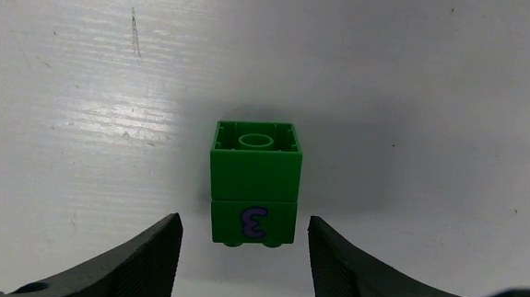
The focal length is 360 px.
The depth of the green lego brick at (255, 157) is 11.8 cm.
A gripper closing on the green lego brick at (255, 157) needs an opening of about 3.0 cm.
